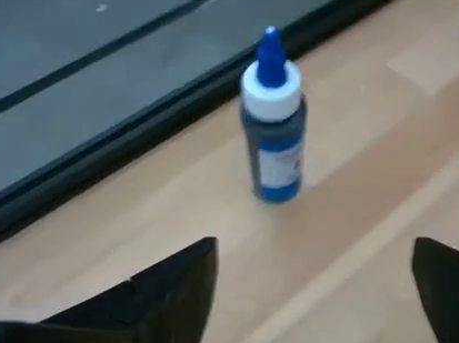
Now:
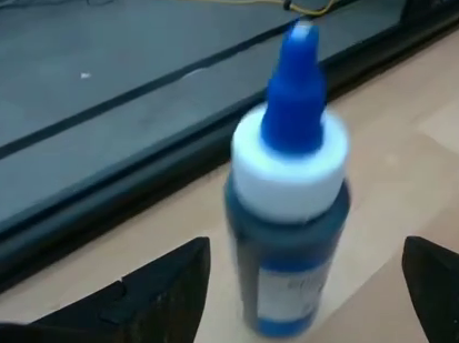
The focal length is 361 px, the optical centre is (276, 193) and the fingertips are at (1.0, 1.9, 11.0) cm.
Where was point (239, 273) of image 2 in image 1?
[248, 158]
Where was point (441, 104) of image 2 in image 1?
[410, 44]
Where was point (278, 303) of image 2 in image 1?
[272, 174]
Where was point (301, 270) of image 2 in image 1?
[283, 149]
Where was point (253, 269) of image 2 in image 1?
[256, 152]
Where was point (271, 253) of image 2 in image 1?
[265, 140]
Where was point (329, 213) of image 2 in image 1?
[295, 115]
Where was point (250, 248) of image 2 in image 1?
[253, 139]
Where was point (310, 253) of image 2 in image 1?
[287, 138]
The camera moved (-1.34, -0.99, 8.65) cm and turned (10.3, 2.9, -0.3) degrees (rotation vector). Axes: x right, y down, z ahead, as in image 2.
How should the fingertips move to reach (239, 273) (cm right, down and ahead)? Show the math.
Same point in image 1: (248, 158)
Lens distortion: small
Without the rotation = (248, 158) rotated by (-10.3, -2.9, 0.3) degrees = (230, 223)
Disparity in y = 223 - 273 = -50 px
Pixels from centre = 223 - 193 = 30 px
Depth = (focal length * move down - pixels from centre * move ahead) / disparity = (361 * (-0.99) - 30 * 8.65) / (-50) = (-357.39 - 259.5) / (-50) = -616.89 / (-50) = 12.3 cm
Right of the camera = (x - centre x) * depth / focal length = (239 - 276) * 12.3 / 361 = -1.3 cm
Down from the camera = (y - centre y) * depth / focal length = (273 - 193) * 12.3 / 361 = 2.7 cm
From the fingertips = (right, down, depth) - fingertips = (-1.3, 2.7, 12.3) - (1.0, 1.9, 11.0) = (-2.3, 0.8, 1.3) cm
If I closed now, would that point be between the fingertips? maybe
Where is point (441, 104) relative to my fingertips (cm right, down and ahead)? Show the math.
Same point in image 1: (410, 44)
Lens distortion: small
Without the rotation = (410, 44) rotated by (-10.3, -2.9, 0.3) degrees = (384, 118)
Disparity in x = 384 - 441 = -57 px
Pixels from centre = 384 - 276 = 108 px
Depth = (focal length * move right - pixels from centre * move ahead) / disparity = (361 * (-1.34) - 108 * 8.65) / (-57) = (-483.74 - 934.2) / (-57) = -1417.94 / (-57) = 24.9 cm
Right of the camera = (x - centre x) * depth / focal length = (441 - 276) * 24.9 / 361 = 11.4 cm
Down from the camera = (y - centre y) * depth / focal length = (104 - 193) * 24.9 / 361 = -6.1 cm
From the fingertips = (right, down, depth) - fingertips = (11.4, -6.1, 24.9) - (1.0, 1.9, 11.0) = (10.4, -8.0, 13.9) cm
If I closed now, would that point be between the fingertips? no
